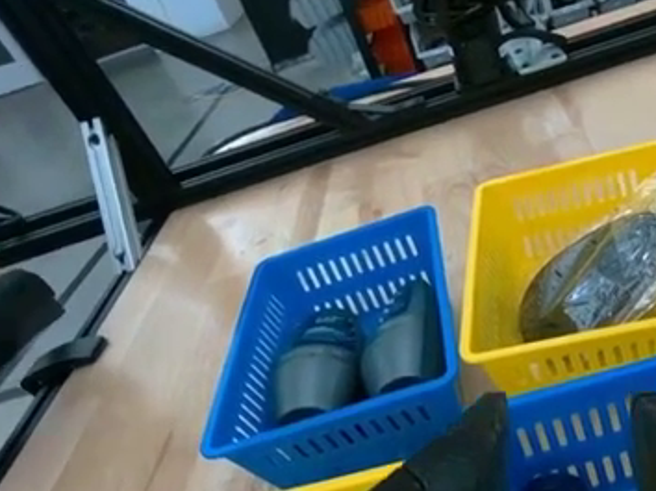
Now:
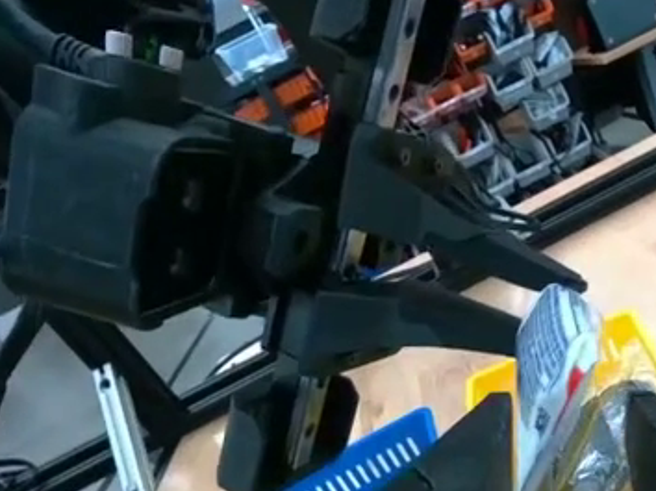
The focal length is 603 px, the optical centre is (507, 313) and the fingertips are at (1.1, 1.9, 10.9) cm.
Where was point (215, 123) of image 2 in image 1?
out of view
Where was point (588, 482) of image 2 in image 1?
[584, 306]
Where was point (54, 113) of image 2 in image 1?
out of view
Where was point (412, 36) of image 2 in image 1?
out of view
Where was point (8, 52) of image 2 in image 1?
out of view
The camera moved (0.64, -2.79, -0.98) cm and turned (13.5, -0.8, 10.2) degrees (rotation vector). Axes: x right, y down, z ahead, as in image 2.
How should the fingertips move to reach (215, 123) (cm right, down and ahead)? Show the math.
Match in image 1: out of view, so can't triangulate
Depth ≈ 16.7 cm
Right of the camera = (x − centre x) × depth / focal length = (215 − 507) × 16.7 / 603 = -8.1 cm
Down from the camera = (y − centre y) × depth / focal length = (123 − 313) × 16.7 / 603 = -5.3 cm
Offset = (right, down, depth) − fingertips = (-8.1, -5.3, 16.7) − (1.1, 1.9, 10.9) = (-9.2, -7.2, 5.8) cm
Is that point where the fingertips would close? no
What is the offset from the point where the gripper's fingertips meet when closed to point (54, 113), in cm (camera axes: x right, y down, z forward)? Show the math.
Match in image 1: out of view, so can't triangulate
Depth ≈ 13.2 cm
Right of the camera ≈ -10.1 cm
Down from the camera ≈ -4.4 cm
Offset = (right, down, depth) − fingertips = (-10.1, -4.4, 13.2) − (1.1, 1.9, 10.9) = (-11.2, -6.3, 2.3) cm
Is that point where the fingertips would close? no
